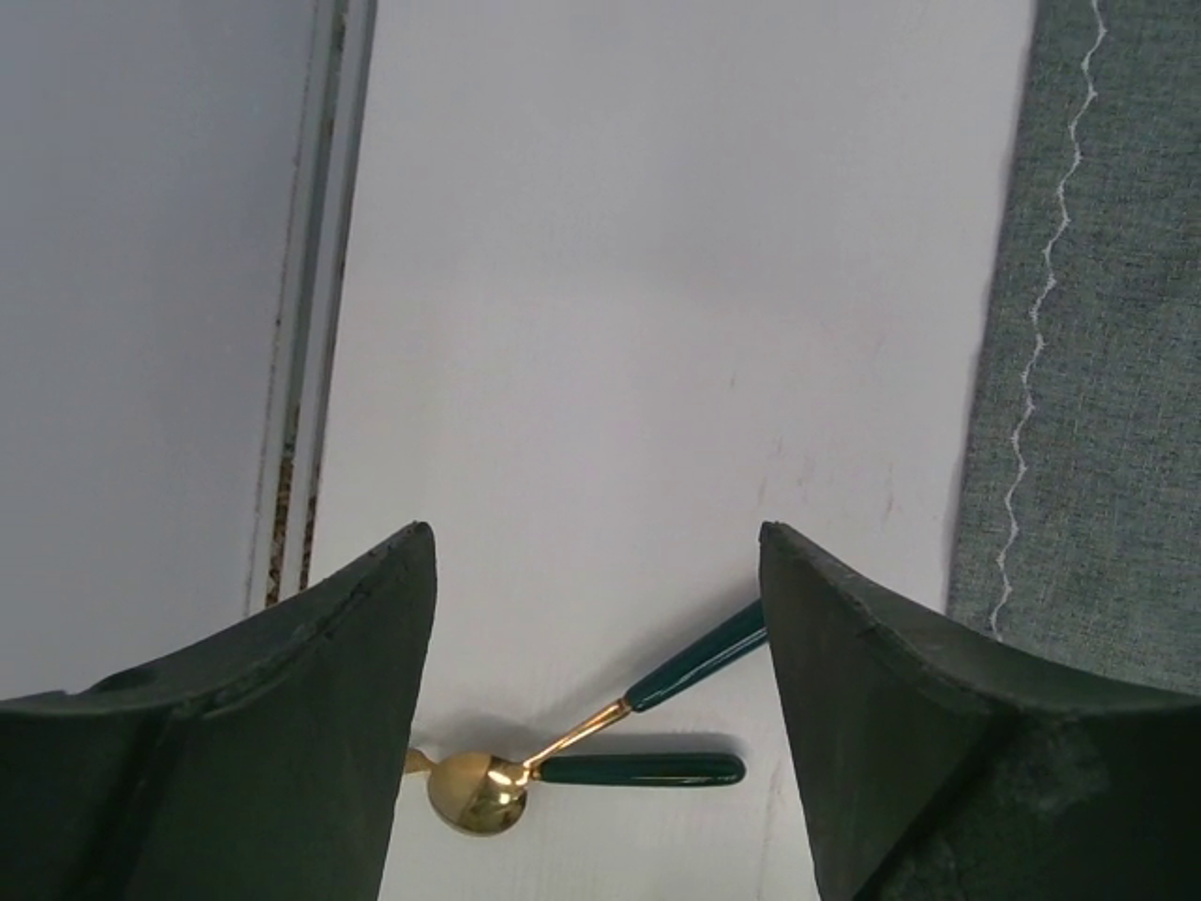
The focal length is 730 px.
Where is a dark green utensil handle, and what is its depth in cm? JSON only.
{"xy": [640, 770], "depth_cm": 29.9}
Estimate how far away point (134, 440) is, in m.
0.31
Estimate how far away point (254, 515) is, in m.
0.39
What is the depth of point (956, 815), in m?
0.07
